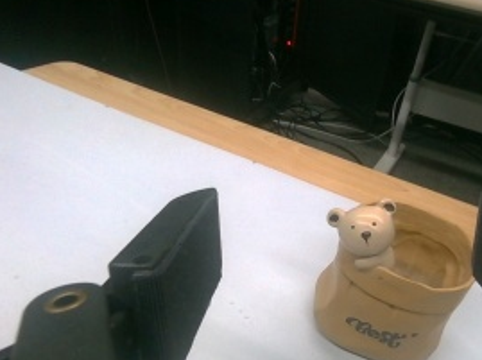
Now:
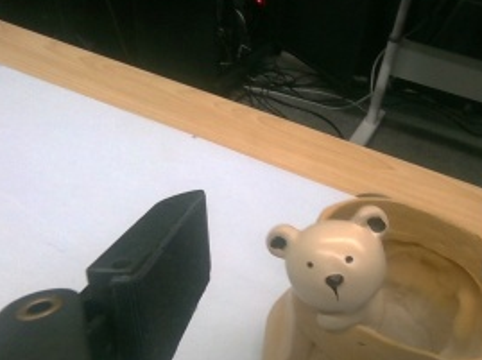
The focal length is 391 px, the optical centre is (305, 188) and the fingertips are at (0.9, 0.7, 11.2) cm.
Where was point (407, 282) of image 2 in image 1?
[412, 262]
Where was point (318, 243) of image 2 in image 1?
[357, 216]
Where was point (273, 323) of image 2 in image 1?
[321, 282]
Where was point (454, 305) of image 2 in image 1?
[442, 274]
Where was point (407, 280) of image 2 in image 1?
[412, 260]
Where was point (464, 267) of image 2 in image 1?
[449, 248]
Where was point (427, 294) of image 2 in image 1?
[426, 271]
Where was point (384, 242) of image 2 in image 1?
[394, 221]
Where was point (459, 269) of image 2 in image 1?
[446, 249]
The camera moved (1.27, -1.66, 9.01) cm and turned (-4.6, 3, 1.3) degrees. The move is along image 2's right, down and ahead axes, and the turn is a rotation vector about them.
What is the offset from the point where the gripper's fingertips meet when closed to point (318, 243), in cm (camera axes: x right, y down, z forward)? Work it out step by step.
In image 1: (357, 216)
Lens distortion: small
Corrected for the turn = (357, 216) rotated by (4.6, -3, -1.3) degrees = (336, 184)
Parallax in y = 184 - 243 = -59 px
Pixels from centre = 184 - 188 = -4 px
Depth = (focal length * move down - pixels from centre * move ahead) / parallax = (391 * (-1.66) - (-4) * 9.01) / (-59) = (-649.06 - (-36.04)) / (-59) = -613.02 / (-59) = 10.4 cm
Right of the camera = (x - centre x) * depth / focal length = (318 - 305) * 10.4 / 391 = 0.3 cm
Down from the camera = (y - centre y) * depth / focal length = (243 - 188) * 10.4 / 391 = 1.5 cm
Offset = (right, down, depth) - fingertips = (0.3, 1.5, 10.4) - (0.9, 0.7, 11.2) = (-0.6, 0.8, -0.8) cm
Would closing now pinch that exact spot? yes
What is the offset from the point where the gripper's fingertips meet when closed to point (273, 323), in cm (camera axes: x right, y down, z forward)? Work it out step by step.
In image 1: (321, 282)
Lens distortion: small
Corrected for the turn = (321, 282) rotated by (4.6, -3, -1.3) degrees = (302, 249)
Parallax in y = 249 - 323 = -74 px
Pixels from centre = 249 - 188 = 61 px
Depth = (focal length * move down - pixels from centre * move ahead) / parallax = (391 * (-1.66) - 61 * 9.01) / (-74) = (-649.06 - 549.61) / (-74) = -1198.67 / (-74) = 16.2 cm
Right of the camera = (x - centre x) * depth / focal length = (273 - 305) * 16.2 / 391 = -1.3 cm
Down from the camera = (y - centre y) * depth / focal length = (323 - 188) * 16.2 / 391 = 5.6 cm
Offset = (right, down, depth) - fingertips = (-1.3, 5.6, 16.2) - (0.9, 0.7, 11.2) = (-2.2, 4.9, 5.0) cm
Would closing now pinch that exact spot? no
